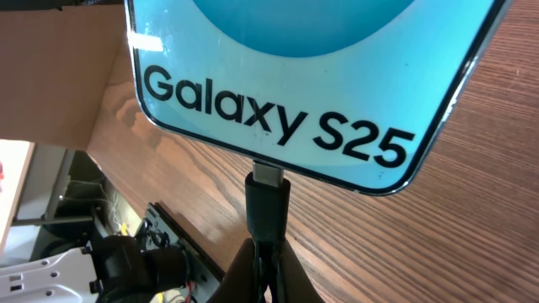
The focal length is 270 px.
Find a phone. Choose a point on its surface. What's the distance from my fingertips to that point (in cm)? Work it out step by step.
Where the fingertips would meet: pixel (266, 251), depth ≈ 9.5 cm
Phone: pixel (313, 84), depth ≈ 5.6 cm
Ahead = object depth - fingertip depth = 5.6 - 9.5 = -3.9 cm
Right of the fingertips ≈ 1.0 cm
Down from the fingertips ≈ -4.8 cm
Straight-line distance = √(ahead² + right² + down²) = √((-3.9)² + 1.0² + (-4.8)²) = 6.3 cm
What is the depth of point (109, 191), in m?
2.355
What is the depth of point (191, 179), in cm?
48.1
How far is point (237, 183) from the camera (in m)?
0.417
